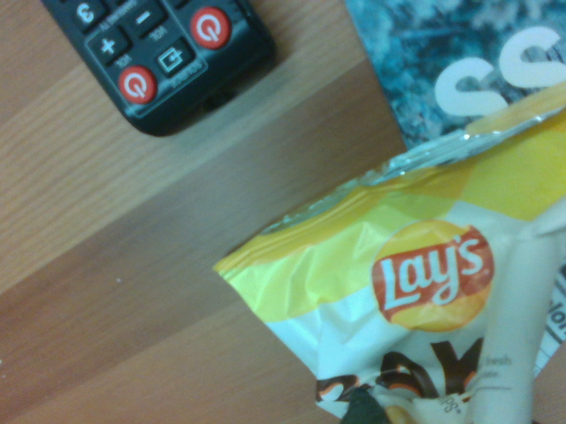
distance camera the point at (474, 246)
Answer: Approx. 116 millimeters
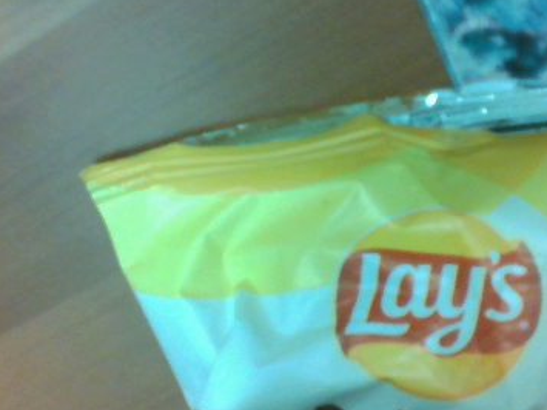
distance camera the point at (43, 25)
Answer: Approx. 155 millimeters
